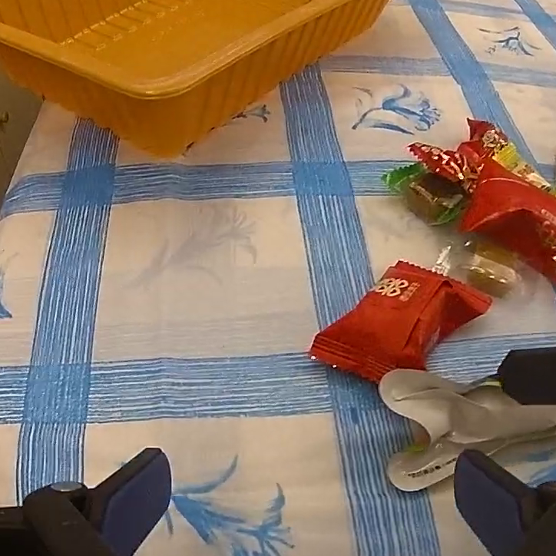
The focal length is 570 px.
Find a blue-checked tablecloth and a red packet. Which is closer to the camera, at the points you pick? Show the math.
Blue-checked tablecloth: pixel (193, 262), depth ≈ 25.0 cm
Red packet: pixel (398, 324), depth ≈ 21.2 cm
Depths: 21.2 < 25.0
Answer: red packet
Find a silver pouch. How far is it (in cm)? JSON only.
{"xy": [452, 415], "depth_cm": 20.0}
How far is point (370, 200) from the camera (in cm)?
28.2
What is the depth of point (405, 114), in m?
0.325
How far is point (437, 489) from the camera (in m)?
0.202
